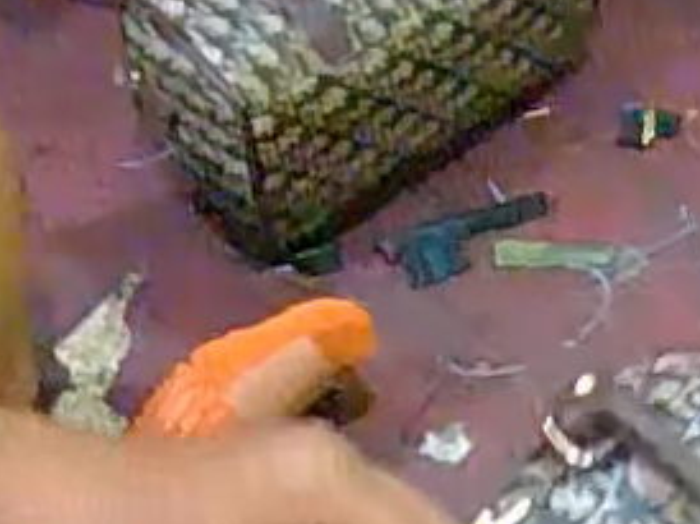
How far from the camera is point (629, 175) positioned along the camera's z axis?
0.812 meters

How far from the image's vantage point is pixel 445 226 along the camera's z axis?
0.801 m

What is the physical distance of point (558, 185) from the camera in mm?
800

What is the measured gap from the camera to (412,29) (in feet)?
2.372

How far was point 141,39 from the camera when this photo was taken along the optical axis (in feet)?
2.418

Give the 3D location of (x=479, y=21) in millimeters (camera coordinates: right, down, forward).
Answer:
(65, -121, 728)

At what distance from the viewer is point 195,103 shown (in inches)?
28.96

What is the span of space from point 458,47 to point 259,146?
11.2 centimetres

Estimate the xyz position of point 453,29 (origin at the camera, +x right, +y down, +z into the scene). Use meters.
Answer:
(0.052, -0.116, 0.726)

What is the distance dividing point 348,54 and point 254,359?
0.170 m

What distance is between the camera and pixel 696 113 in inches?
32.22

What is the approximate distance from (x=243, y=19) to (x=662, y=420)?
0.350 metres

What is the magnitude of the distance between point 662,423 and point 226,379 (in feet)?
0.816

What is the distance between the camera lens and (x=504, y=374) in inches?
28.80

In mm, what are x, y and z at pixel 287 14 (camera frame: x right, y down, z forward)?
(-31, -123, 722)

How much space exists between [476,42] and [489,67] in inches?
0.66

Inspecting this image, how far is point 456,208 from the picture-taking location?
0.803 m
